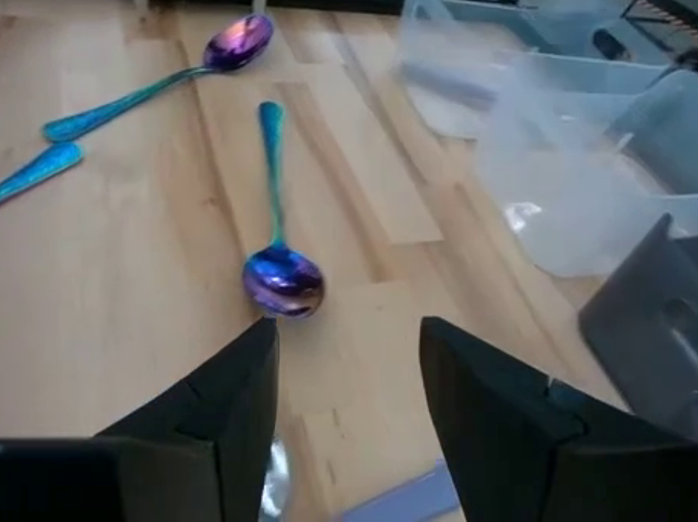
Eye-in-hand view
How far does the arm still need to advance before the fingertips are even with the teal-handled spoon at (237, 46)? In inches, please. Round it. Digits only.

13

How should I move — left/right, up/down — so the gripper aims at the teal-handled spoon at (237, 46)? In inches, please. Round it. Digits only. Positive means right and down.

(-3, -3)

